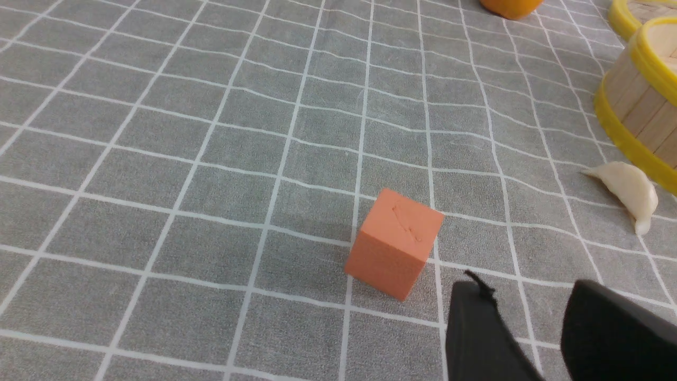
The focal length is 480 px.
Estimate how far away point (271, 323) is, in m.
0.224
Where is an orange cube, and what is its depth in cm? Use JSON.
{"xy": [396, 245], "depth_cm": 22.2}
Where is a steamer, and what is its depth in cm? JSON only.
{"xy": [642, 100], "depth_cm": 37.8}
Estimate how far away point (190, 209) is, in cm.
25.9
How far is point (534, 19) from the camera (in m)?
0.543
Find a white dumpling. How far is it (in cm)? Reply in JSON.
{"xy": [629, 191], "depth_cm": 34.1}
